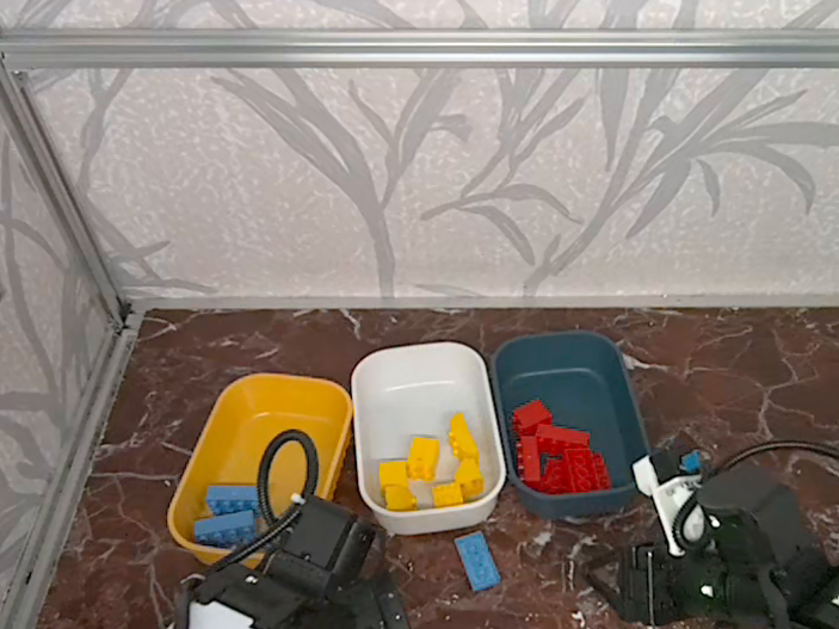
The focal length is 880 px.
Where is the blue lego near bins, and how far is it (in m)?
(480, 568), 0.970 m
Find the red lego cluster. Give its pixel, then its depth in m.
(554, 460), 1.038 m
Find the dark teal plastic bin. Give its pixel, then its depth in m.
(588, 380), 1.136 m
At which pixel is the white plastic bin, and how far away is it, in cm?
(402, 393), 111.5 cm
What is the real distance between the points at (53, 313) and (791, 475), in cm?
94.7
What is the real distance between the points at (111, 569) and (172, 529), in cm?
10.9
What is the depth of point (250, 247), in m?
1.198
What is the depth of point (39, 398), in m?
1.104
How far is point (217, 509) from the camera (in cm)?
100.5
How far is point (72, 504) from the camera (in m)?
1.052
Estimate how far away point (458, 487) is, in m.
1.007
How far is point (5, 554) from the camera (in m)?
1.016
